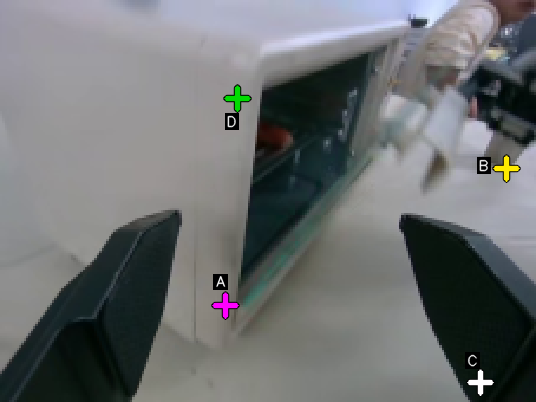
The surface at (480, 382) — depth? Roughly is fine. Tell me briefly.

The surface at (480, 382) sits about 66 mm away.

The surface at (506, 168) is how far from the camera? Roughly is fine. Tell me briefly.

About 509 mm.

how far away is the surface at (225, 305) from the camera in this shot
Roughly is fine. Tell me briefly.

The camera is 186 mm from the surface at (225, 305).

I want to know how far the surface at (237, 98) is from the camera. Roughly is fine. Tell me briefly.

Approximately 118 mm.

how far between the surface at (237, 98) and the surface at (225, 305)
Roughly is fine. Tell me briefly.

Around 117 mm.

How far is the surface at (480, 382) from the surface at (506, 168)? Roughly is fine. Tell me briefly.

Best guess: 559 mm.

